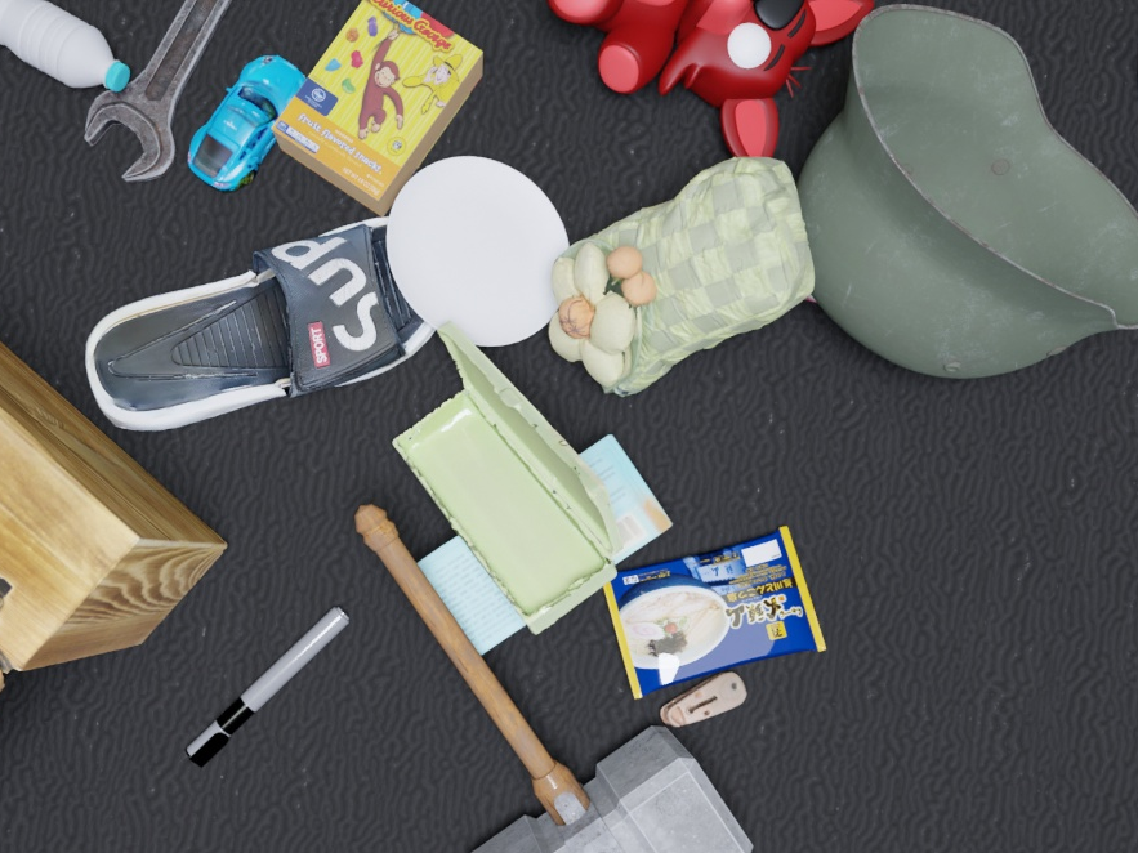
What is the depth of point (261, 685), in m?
0.80
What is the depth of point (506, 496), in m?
0.70
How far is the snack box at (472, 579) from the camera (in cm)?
79.6
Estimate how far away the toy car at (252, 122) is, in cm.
82.7
